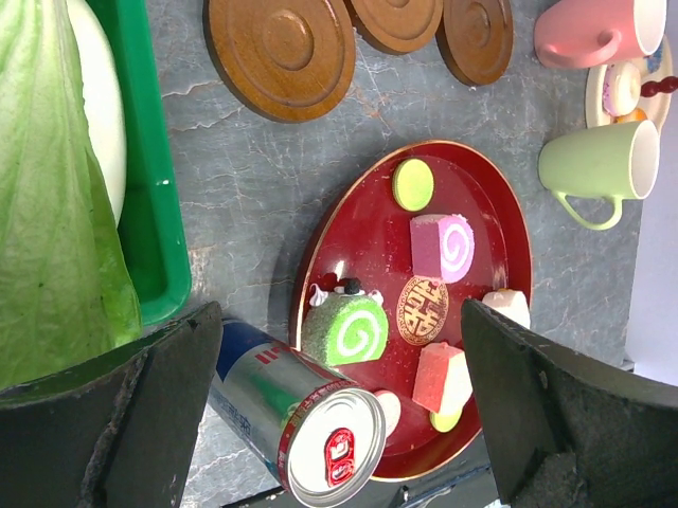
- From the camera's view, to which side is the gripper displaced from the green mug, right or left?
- Left
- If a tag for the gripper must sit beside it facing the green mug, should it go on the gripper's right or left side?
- Right
